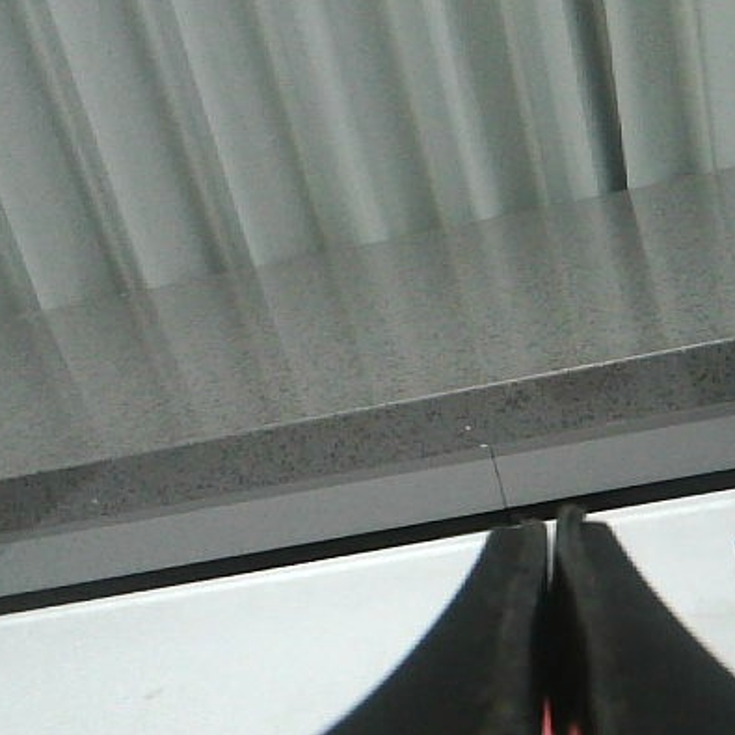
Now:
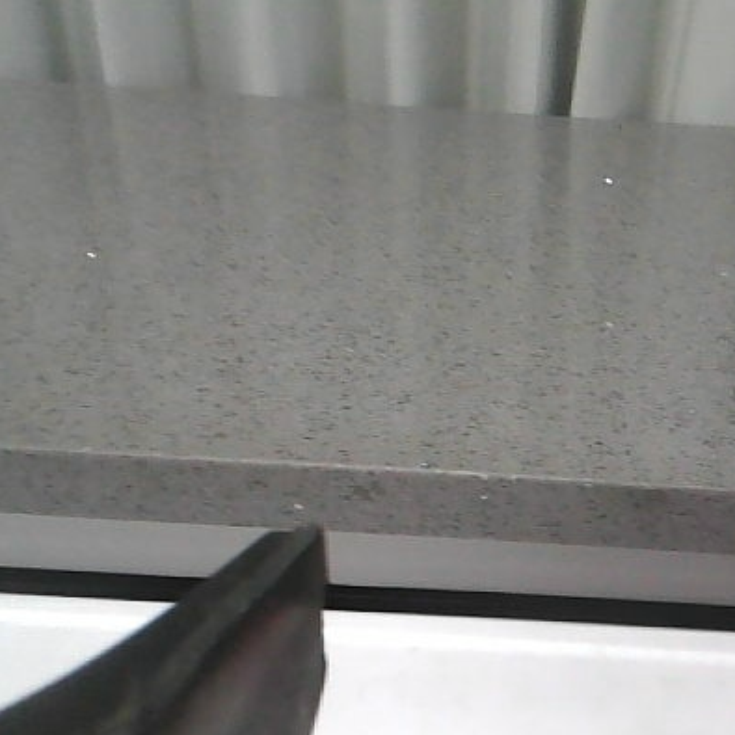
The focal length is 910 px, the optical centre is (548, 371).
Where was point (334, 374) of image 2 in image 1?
[473, 348]
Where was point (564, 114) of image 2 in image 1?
[623, 188]
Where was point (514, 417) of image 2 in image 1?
[618, 334]
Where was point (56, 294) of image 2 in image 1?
[257, 363]
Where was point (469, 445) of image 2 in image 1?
[586, 353]
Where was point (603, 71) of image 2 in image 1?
[647, 145]
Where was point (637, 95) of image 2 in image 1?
[680, 158]
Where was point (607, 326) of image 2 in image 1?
[683, 277]
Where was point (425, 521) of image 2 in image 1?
[565, 418]
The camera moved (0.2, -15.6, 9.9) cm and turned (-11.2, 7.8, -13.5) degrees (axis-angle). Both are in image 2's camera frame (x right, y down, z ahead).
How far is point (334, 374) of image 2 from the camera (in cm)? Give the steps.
In image 1: (473, 348)
Lens distortion: small
With the camera's turn undone = (473, 348) rotated by (11.2, -7.8, 13.5) degrees = (373, 133)
Disparity in y = 133 - 374 = -241 px
Pixels from centre = 133 - 371 = -238 px
Depth = (focal length × move down - pixels from centre × move ahead) / disparity = (910 × (-15.6) - (-238) × 9.9) / (-241) = (-14196 - (-2356.2)) / (-241) = -11839.8 / (-241) = 49.1 cm
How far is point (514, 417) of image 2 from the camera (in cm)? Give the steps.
In image 1: (618, 334)
Lens distortion: small
With the camera's turn undone = (618, 334) rotated by (11.2, -7.8, 13.5) degrees = (523, 157)
Disparity in y = 157 - 417 = -260 px
Pixels from centre = 157 - 371 = -214 px
Depth = (focal length × move down - pixels from centre × move ahead) / disparity = (910 × (-15.6) - (-214) × 9.9) / (-260) = (-14196 - (-2118.6)) / (-260) = -12077.4 / (-260) = 46.5 cm
